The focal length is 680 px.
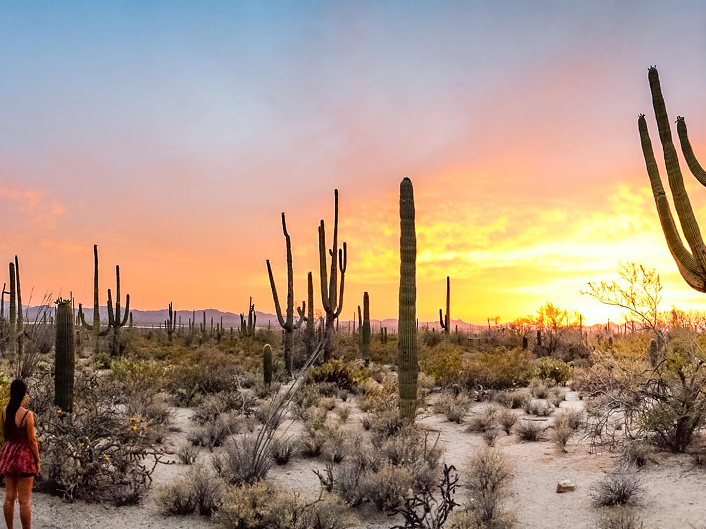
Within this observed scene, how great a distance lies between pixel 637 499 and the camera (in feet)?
29.9

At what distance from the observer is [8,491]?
7437 mm

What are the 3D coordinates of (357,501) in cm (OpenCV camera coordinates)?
(7, 328, 946)

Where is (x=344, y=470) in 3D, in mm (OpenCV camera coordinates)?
(-120, 3060, 10146)

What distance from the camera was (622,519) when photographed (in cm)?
741

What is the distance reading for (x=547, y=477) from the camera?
10.9 m

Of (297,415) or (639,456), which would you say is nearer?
(639,456)

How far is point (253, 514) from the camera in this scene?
8166 millimetres

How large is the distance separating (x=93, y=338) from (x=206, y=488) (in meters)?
28.6

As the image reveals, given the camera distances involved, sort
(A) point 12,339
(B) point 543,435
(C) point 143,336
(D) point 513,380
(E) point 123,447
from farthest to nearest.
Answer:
1. (C) point 143,336
2. (A) point 12,339
3. (D) point 513,380
4. (B) point 543,435
5. (E) point 123,447

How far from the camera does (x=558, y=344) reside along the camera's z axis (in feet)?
103

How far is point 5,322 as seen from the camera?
34572 millimetres

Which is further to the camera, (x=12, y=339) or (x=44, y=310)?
(x=12, y=339)

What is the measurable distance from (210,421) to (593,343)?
844 cm

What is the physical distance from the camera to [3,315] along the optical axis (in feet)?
122

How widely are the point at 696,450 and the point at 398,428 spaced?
541 cm

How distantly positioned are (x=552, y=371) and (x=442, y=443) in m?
10.7

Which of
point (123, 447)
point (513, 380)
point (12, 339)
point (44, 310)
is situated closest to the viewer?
point (123, 447)

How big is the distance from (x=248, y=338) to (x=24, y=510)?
132ft

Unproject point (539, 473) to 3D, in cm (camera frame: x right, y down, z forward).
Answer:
(308, 346, 1111)

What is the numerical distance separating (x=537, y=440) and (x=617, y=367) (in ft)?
8.80

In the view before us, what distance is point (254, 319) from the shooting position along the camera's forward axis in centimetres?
5231

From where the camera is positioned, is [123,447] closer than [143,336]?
Yes
